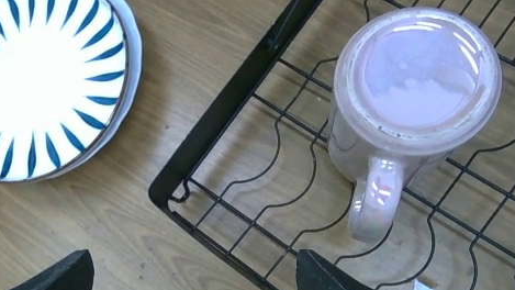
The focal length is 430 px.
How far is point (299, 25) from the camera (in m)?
0.352
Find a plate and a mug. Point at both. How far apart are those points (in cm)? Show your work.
Plate: at (28, 82), depth ≈ 40.0 cm
Mug: at (418, 77), depth ≈ 22.6 cm
Offset across the image ≈ 28.4 cm
Depth offset = 40.0 − 22.6 = 17.4 cm
Straight-line distance = √(offset across the image² + depth offset²) = √(28.4² + 17.4²) = 33.3 cm
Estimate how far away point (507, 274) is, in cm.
32.9
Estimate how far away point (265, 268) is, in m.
0.369
